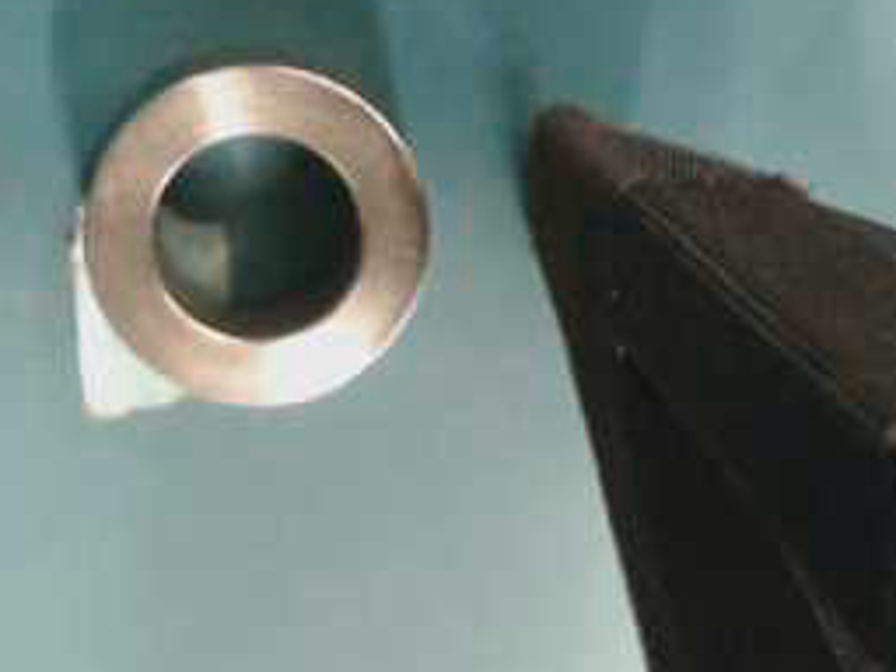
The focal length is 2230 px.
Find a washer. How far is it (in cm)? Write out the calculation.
Position in the image: (260, 99)
Endpoints: (136, 112), (379, 354)
Span in the image = √((379 − 136)² + (354 − 112)²) = 343 px
True span ≈ 2.4 cm
Distance = focal length × true span ÷ span in the image = 2230 × 2.4 ÷ 343 = 15.6 cm
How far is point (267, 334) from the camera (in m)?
0.153
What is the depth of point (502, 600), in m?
0.162
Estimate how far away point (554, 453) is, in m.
0.160
